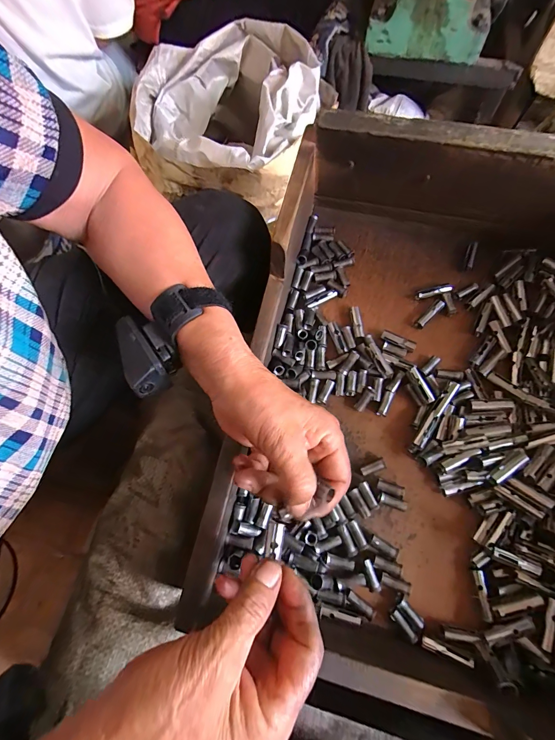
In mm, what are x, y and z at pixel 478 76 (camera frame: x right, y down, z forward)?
(423, -618, 662)

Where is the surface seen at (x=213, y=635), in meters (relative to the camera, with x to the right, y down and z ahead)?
(-0.033, 0.139, 0.178)

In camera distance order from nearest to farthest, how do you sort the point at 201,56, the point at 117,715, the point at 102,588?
the point at 117,715, the point at 102,588, the point at 201,56

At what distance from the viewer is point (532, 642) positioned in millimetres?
260

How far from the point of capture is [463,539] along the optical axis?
0.299 m

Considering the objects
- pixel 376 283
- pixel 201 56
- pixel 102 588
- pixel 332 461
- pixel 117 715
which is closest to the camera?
pixel 117 715

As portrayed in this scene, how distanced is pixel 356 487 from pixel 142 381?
0.695 ft

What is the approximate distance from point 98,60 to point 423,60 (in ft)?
2.387

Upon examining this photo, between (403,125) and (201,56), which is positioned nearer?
(403,125)

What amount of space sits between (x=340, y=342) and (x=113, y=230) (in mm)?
237

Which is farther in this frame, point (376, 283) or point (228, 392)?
point (376, 283)

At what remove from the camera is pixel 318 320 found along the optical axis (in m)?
0.361

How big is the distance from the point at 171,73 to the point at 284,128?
33.7 centimetres

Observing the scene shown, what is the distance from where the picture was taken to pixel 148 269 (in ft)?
0.866

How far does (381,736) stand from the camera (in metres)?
0.238

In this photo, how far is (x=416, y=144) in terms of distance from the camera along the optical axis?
0.309 m

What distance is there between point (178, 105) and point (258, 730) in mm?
910

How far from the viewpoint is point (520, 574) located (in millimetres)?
271

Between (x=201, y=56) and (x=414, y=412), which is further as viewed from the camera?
(x=201, y=56)

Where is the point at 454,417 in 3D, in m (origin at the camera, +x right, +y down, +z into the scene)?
(0.170, 0.044, 0.315)

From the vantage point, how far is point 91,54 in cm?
69.8

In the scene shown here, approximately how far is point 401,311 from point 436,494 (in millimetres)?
193

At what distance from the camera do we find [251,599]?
194mm
